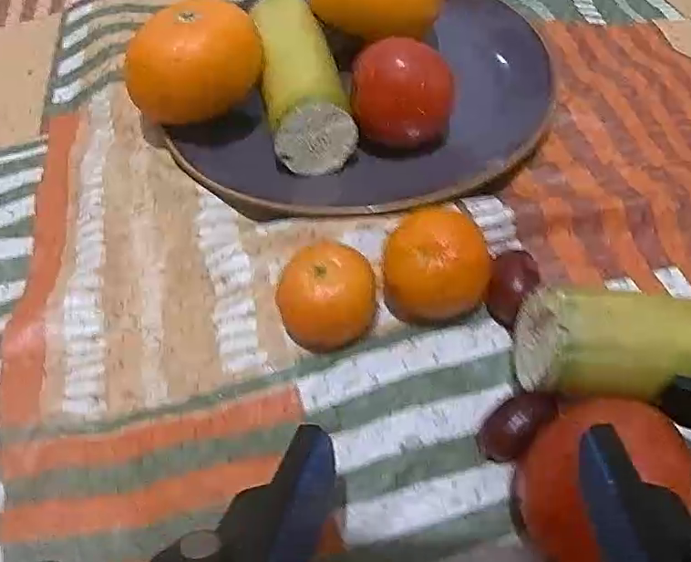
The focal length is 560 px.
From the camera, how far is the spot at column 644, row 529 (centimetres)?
It's roughly 7.3 centimetres from the lens.

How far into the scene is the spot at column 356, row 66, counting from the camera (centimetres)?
Approximately 22.6 centimetres.

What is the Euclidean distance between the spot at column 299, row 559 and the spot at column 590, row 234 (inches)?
About 6.8 inches apart.

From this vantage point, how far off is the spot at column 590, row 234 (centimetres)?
The depth is 20.7 centimetres.

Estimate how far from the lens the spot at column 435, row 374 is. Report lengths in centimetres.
I'd estimate 18.2 centimetres.

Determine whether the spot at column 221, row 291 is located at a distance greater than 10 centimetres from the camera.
yes

